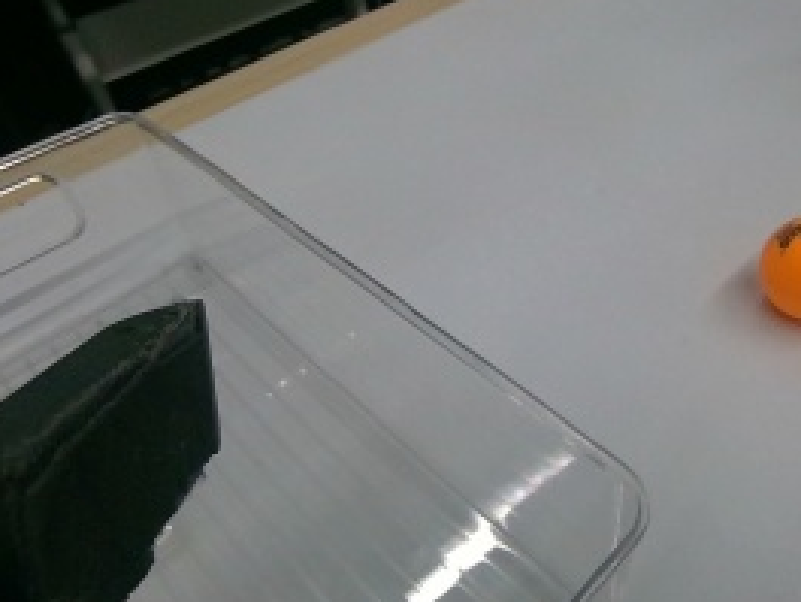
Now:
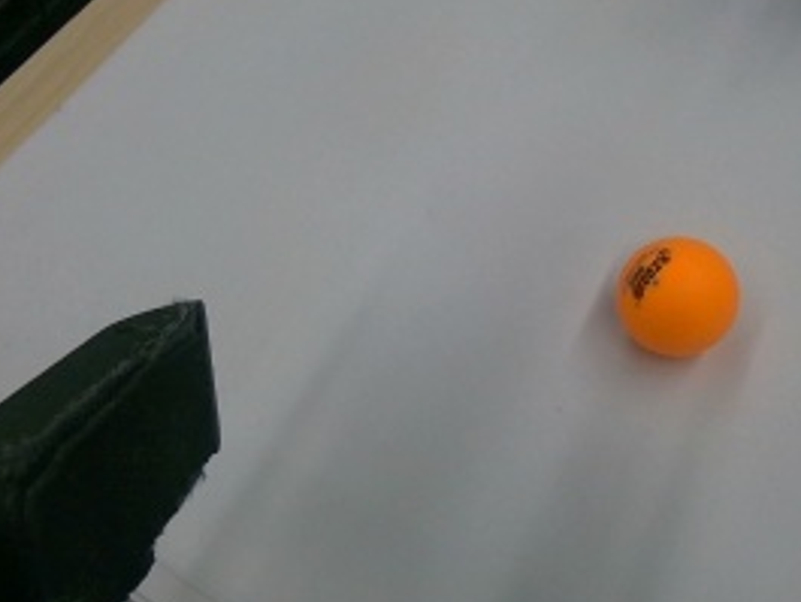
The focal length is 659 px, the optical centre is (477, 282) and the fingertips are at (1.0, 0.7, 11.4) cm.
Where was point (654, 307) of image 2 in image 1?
[794, 260]
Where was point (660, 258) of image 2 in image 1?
out of view
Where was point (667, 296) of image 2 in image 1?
out of view
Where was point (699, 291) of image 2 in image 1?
out of view
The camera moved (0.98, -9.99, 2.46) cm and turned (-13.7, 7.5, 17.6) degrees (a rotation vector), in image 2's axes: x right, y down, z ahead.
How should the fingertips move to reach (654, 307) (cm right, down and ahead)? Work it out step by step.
Match in image 1: (794, 260)
Lens distortion: small
Corrected for the turn = (794, 260) rotated by (13.7, -7.5, -17.6) degrees = (663, 22)
Parallax in y = 22 − 307 = -285 px
Pixels from centre = 22 − 282 = -260 px
Depth = (focal length × move down − pixels from centre × move ahead) / parallax = (659 × (-9.99) − (-260) × 2.46) / (-285) = (-6583.41 − (-639.6)) / (-285) = -5943.81 / (-285) = 20.9 cm
Right of the camera = (x − centre x) × depth / focal length = (654 − 477) × 20.9 / 659 = 5.6 cm
Down from the camera = (y − centre y) × depth / focal length = (307 − 282) × 20.9 / 659 = 0.8 cm
From the fingertips = (right, down, depth) − fingertips = (5.6, 0.8, 20.9) − (1.0, 0.7, 11.4) = (4.6, 0.1, 9.5) cm
Between the fingers? no
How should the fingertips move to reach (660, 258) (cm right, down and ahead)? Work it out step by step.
Match in image 1: out of view, so can't triangulate
Depth by eye ≈ 21.5 cm
Right of the camera = (x − centre x) × depth / focal length = (660 − 477) × 21.5 / 659 = 6.0 cm
Down from the camera = (y − centre y) × depth / focal length = (258 − 282) × 21.5 / 659 = -0.8 cm
From the fingertips = (right, down, depth) − fingertips = (6.0, -0.8, 21.5) − (1.0, 0.7, 11.4) = (5.0, -1.5, 10.1) cm
Between the fingers? no
